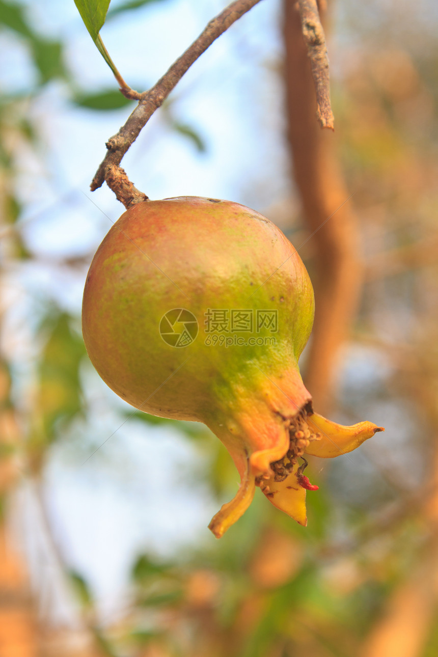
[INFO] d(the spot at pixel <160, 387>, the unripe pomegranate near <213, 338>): 2.1 cm
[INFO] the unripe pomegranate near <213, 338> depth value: 22.2 cm
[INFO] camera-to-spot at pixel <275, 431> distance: 22.5 cm
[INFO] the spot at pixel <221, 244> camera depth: 22.2 cm
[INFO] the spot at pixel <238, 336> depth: 22.4 cm
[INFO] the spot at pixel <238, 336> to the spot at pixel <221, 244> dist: 2.7 cm
